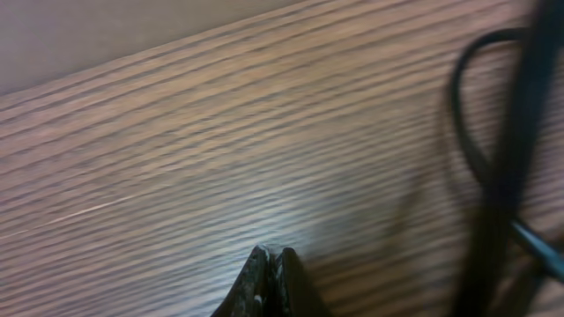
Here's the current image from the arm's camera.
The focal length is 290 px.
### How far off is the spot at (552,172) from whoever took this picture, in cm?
About 10.7 centimeters.

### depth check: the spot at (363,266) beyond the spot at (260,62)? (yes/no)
No.

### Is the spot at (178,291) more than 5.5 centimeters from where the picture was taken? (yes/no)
Yes.

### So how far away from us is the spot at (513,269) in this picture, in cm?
About 9.5 centimeters.

